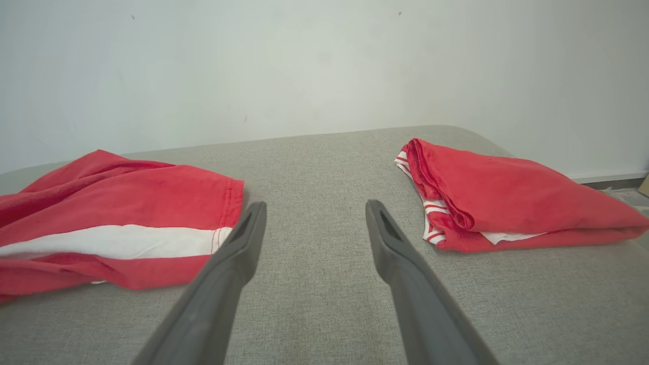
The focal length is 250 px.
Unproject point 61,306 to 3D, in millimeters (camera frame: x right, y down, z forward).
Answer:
(-233, 93, 208)

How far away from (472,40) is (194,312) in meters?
0.731

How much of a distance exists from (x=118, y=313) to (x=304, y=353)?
162mm

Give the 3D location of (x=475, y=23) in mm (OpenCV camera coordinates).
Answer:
(331, -392, 538)

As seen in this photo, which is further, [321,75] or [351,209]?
[321,75]

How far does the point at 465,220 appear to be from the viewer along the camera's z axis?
223mm

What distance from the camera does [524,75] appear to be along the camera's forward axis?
0.599 meters

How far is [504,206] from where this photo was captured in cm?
23.7

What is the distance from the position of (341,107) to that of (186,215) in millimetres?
490

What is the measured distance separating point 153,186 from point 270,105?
42.7cm

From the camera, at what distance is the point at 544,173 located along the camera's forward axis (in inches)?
10.83

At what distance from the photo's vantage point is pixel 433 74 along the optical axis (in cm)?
59.4

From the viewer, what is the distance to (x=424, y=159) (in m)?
0.290

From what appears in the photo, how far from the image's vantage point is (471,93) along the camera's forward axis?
620 millimetres

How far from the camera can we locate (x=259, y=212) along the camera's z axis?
10.2 centimetres

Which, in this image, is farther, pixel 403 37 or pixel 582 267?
pixel 403 37

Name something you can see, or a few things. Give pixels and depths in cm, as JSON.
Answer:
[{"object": "folded garment", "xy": [497, 197], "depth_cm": 24.7}]

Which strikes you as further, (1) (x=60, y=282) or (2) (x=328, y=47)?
(2) (x=328, y=47)
